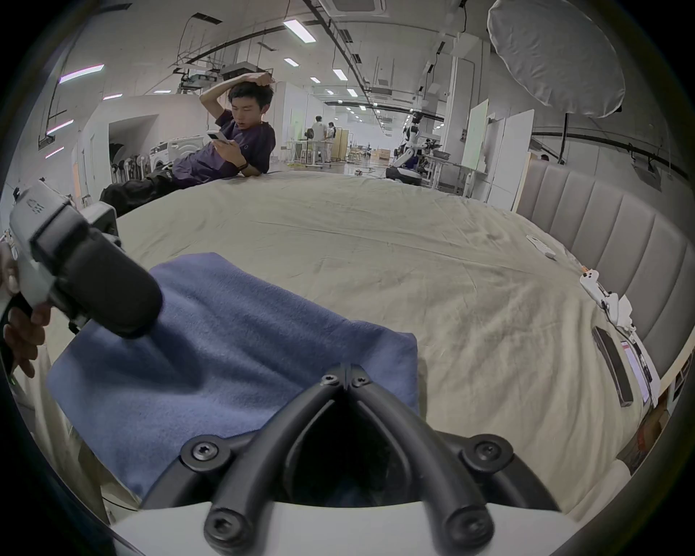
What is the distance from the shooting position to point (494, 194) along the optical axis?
2.534m

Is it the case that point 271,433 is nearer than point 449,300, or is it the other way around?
point 271,433

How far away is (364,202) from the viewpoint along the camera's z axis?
0.498 metres

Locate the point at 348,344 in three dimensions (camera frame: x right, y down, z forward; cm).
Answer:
(0.1, 4.7, 14.1)

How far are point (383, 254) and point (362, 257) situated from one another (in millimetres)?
35

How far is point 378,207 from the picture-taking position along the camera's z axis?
469 millimetres

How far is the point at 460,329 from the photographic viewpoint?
18.1 cm

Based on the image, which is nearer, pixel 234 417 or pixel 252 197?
pixel 234 417

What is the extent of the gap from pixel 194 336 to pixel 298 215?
0.987 feet

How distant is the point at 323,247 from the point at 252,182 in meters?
0.557

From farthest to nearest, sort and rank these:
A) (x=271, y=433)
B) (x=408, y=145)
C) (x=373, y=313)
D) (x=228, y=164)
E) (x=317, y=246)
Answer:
(x=408, y=145), (x=228, y=164), (x=317, y=246), (x=373, y=313), (x=271, y=433)

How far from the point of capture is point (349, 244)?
0.294 m

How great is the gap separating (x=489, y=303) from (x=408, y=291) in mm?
112

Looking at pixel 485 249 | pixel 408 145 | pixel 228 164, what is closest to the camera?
pixel 485 249

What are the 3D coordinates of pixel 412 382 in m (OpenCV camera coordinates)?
(0.043, 0.069, 0.122)

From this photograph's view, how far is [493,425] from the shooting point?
101 mm

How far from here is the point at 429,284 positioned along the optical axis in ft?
0.771

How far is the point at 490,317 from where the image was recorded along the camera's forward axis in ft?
0.646

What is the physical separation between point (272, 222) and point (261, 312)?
0.239 meters

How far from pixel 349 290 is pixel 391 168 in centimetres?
407.8

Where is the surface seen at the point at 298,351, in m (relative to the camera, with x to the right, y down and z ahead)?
(-0.034, 0.050, 0.133)

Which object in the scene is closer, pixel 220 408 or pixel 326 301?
pixel 220 408

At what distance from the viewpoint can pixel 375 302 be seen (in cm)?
20.1
